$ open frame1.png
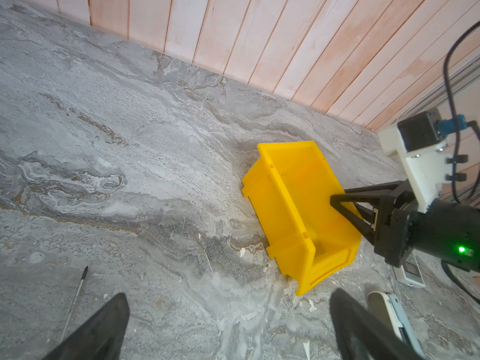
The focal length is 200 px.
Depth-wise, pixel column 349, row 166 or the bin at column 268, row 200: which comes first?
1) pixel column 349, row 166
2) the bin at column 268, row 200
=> 2)
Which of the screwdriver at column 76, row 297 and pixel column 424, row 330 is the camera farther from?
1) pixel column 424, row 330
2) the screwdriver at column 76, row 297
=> 1)
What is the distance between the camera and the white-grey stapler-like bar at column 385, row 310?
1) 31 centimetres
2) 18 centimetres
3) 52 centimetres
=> 1)
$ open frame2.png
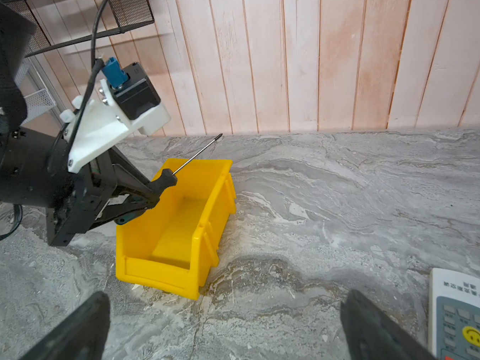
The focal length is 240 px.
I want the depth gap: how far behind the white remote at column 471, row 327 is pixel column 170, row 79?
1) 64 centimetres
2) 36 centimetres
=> 2)
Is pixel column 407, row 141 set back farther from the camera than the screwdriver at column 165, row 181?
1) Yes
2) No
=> 1)
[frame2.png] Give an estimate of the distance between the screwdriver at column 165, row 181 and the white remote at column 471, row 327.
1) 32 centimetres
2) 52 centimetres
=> 1)
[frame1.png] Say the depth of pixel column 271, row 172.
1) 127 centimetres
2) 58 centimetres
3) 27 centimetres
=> 3)
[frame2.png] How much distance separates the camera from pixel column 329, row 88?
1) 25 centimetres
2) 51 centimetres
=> 2)
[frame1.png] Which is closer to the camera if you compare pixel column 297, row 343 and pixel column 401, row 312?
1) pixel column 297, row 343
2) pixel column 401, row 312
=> 1)
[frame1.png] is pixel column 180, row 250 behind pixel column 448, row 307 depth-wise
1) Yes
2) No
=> 2)
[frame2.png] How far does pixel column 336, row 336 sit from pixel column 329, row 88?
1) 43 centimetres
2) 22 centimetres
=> 1)
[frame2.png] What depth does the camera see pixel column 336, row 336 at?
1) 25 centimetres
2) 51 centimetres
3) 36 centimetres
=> 1)
